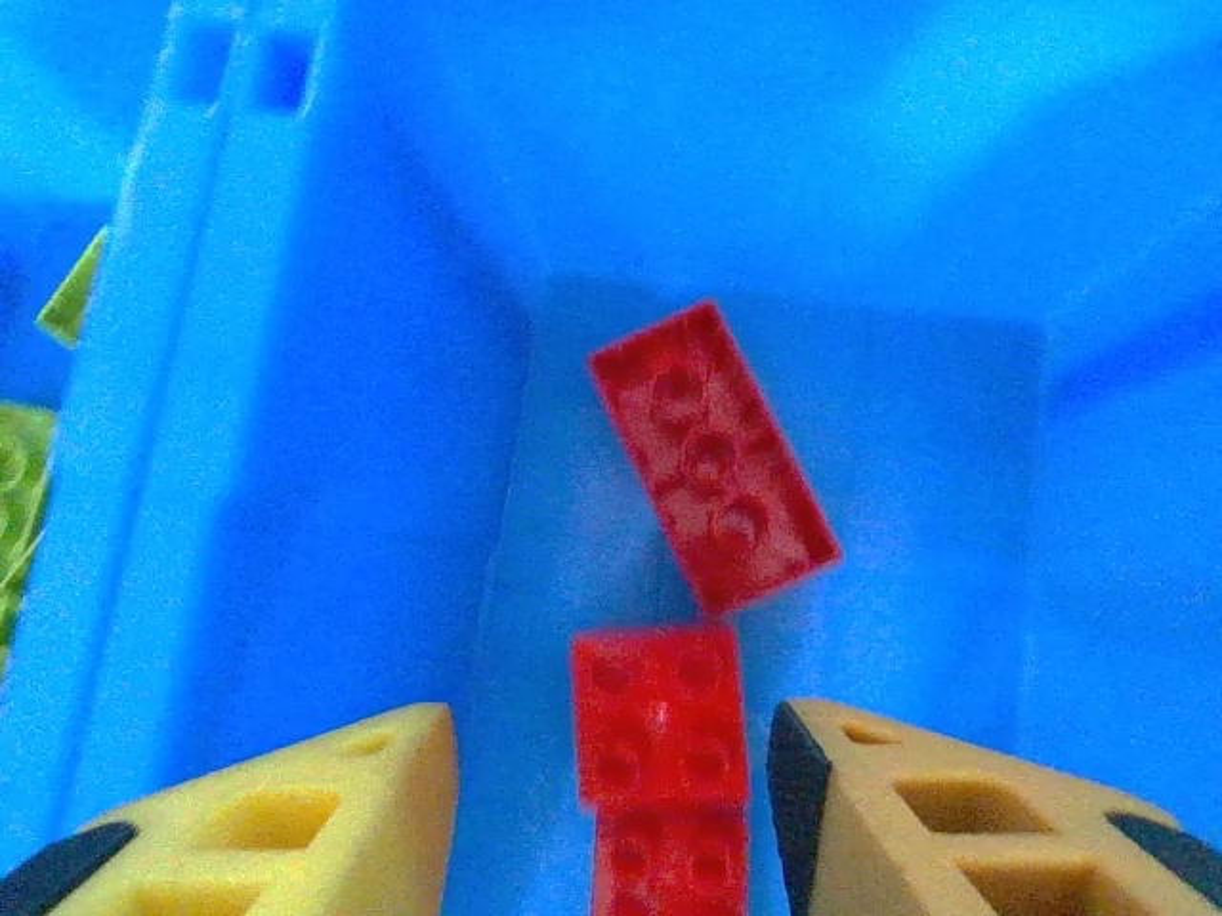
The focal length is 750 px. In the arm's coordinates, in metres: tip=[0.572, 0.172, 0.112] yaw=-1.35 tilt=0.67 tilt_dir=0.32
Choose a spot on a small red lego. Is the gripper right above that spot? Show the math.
Small red lego: at (659, 718)
Going straight down, the gripper lands at: (634, 701)
Gap right in the image ≈ 0.004 m
Gap up in the image ≈ -0.003 m
Image right, in the arm's axes = (cos(yaw), sin(yaw)) = (cos(-1.35), sin(-1.35)) = (0.219, -0.976)
Image up, in the arm's axes = (-sin(yaw), cos(yaw)) = (0.976, 0.219)
Move = gap right * image right + gap up * image up = 0.004 * (0.219, -0.976) + (-0.003) * (0.976, 0.219) = (-0.002, -0.005) m
New position = tip + move = (0.572, 0.172) + (-0.002, -0.005) = (0.570, 0.167) m
Distance to move = sqrt((-0.002)^2 + (-0.005)^2) = 0.005 m
Lined up (within 0.02 m)? 0.005 < 0.02, so yes
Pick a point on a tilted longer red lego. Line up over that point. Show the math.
Tilted longer red lego: at (713, 457)
Going straight down, the gripper lands at: (634, 701)
Gap right in the image ≈ 0.017 m
Gap up in the image ≈ 0.050 m
Image right, in the arm's axes = (cos(yaw), sin(yaw)) = (cos(-1.35), sin(-1.35)) = (0.219, -0.976)
Image up, in the arm's axes = (-sin(yaw), cos(yaw)) = (0.976, 0.219)
Move = gap right * image right + gap up * image up = 0.017 * (0.219, -0.976) + 0.050 * (0.976, 0.219) = (0.053, -0.006) m
New position = tip + move = (0.572, 0.172) + (0.053, -0.006) = (0.625, 0.166) m
Distance to move = sqrt(0.053^2 + (-0.006)^2) = 0.053 m
Lined up to begin with (within 0.02 m)? 0.053 >= 0.02, so no
